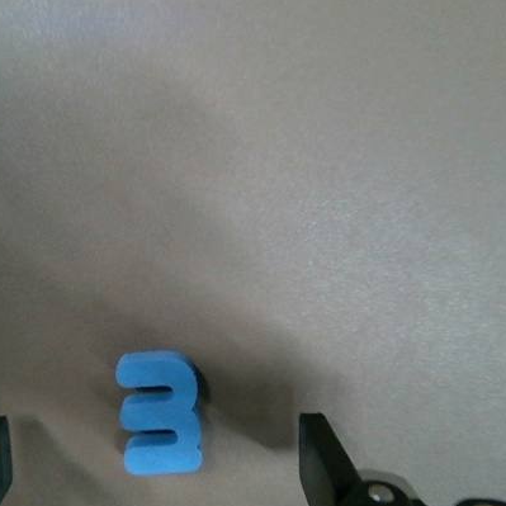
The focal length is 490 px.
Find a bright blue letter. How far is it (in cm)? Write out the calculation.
Position in the image: (157, 412)
Edge pixels: (156, 352), (163, 474)
Span in the image = sqrt((163 - 156)**2 + (474 - 352)**2) = 122 px
Physical span ~ 3.8 cm
Distance from the camera = focal length * physical span / span in the image = 490 * 3.8 / 122 = 15.3 cm
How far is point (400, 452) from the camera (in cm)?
15.5
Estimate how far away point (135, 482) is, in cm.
15.7
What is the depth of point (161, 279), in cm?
15.0
